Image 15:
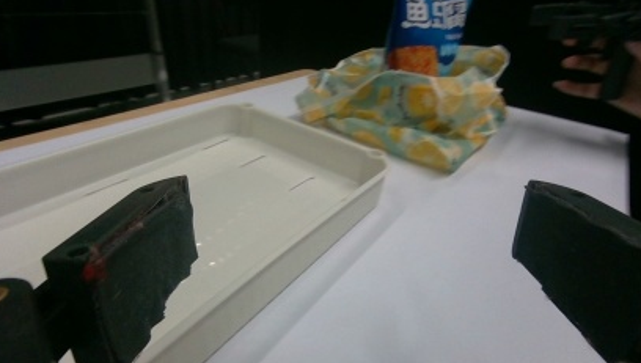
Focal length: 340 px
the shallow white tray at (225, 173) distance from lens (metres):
0.325
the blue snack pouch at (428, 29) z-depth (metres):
0.402
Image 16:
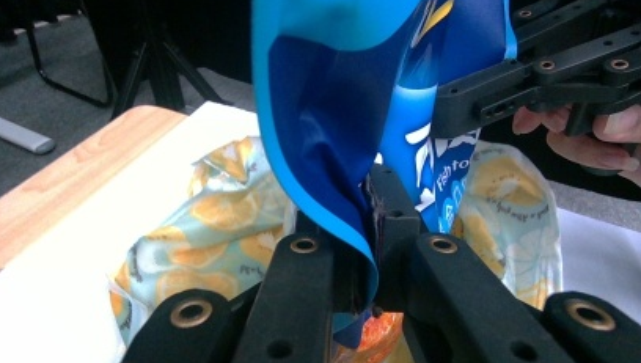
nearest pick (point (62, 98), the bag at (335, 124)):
bag at (335, 124)
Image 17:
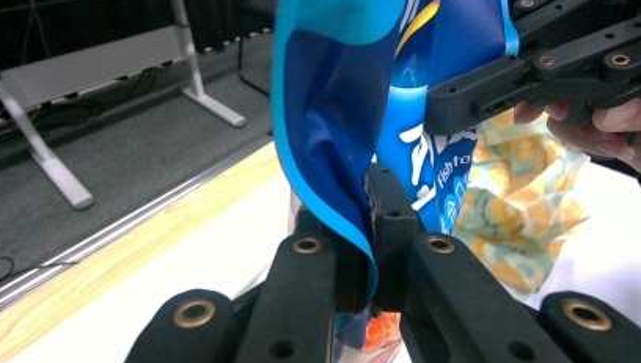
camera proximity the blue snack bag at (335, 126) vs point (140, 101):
blue snack bag at (335, 126)
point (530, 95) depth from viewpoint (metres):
0.142
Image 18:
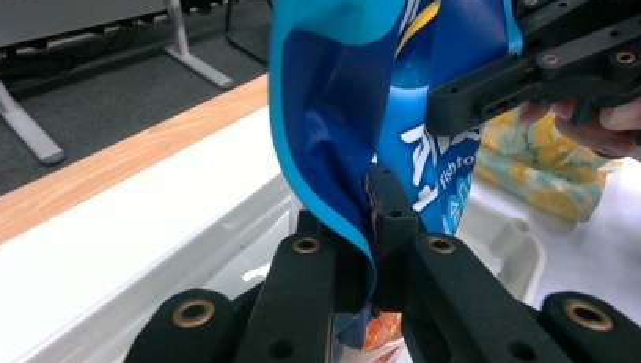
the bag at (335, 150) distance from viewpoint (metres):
0.086
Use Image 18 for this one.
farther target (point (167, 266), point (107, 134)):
point (107, 134)
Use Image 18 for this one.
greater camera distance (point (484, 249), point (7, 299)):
point (484, 249)
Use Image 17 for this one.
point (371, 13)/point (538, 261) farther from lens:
point (538, 261)
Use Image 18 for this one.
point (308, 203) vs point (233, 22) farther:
point (233, 22)
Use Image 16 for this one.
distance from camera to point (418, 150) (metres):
0.134
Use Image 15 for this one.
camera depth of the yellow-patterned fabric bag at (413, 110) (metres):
0.389
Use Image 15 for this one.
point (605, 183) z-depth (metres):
0.370
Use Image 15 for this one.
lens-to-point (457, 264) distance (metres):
0.244
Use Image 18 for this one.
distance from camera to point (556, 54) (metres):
0.136
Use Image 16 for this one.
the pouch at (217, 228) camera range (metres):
0.245
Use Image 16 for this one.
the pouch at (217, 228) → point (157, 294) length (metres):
0.060
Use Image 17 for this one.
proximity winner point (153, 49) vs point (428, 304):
point (428, 304)
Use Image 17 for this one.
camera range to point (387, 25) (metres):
0.075
